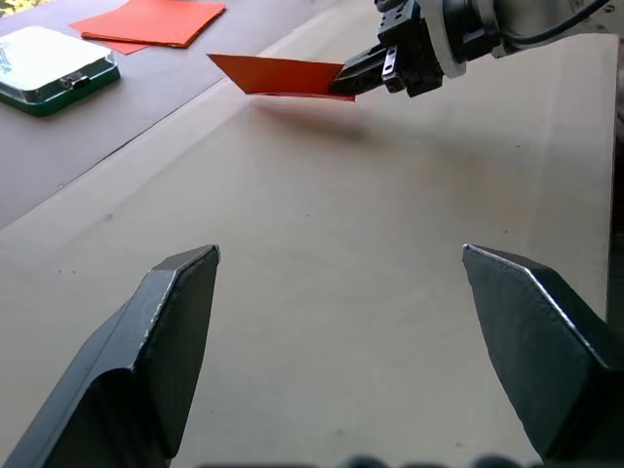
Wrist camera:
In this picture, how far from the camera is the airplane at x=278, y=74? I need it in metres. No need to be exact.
0.34 m
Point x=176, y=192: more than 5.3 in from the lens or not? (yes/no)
yes
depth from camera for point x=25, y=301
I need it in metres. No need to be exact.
0.23 m
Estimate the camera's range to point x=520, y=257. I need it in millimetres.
84 mm
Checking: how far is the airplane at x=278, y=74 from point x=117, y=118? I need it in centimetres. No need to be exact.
15 cm
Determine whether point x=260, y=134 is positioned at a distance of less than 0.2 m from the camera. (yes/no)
no
